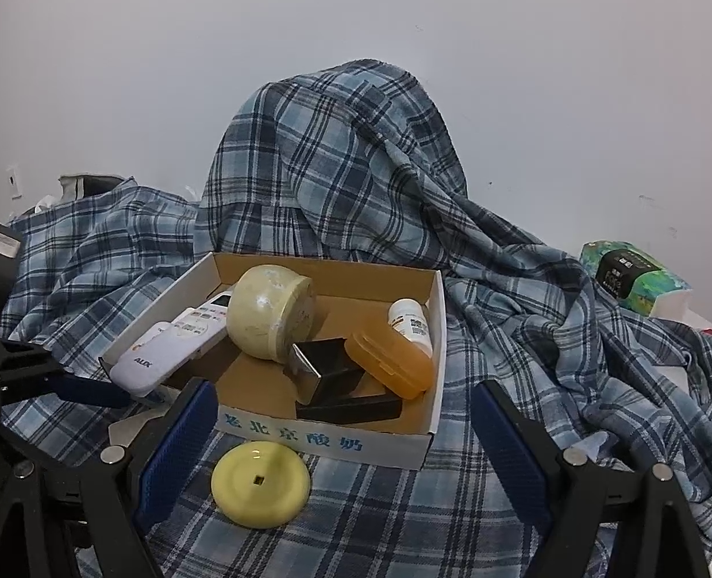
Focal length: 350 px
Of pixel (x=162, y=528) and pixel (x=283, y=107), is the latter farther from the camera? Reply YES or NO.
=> YES
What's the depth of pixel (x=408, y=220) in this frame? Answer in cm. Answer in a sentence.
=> The distance between the lens and pixel (x=408, y=220) is 33.2 cm.
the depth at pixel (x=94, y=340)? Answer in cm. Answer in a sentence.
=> In this image, the depth of pixel (x=94, y=340) is roughly 27.2 cm.
